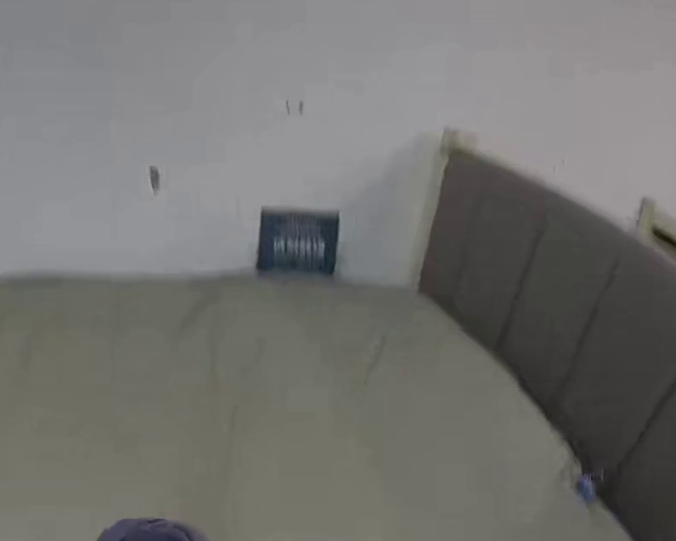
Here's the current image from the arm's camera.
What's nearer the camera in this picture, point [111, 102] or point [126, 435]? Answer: Point [126, 435].
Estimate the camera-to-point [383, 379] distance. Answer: Approximately 29.3 in.
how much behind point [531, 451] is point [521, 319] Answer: Approximately 5.6 in.
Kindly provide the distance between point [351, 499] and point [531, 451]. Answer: Approximately 11.2 in.
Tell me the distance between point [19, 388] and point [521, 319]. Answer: Approximately 30.0 in.
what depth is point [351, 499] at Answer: Approximately 19.5 in.
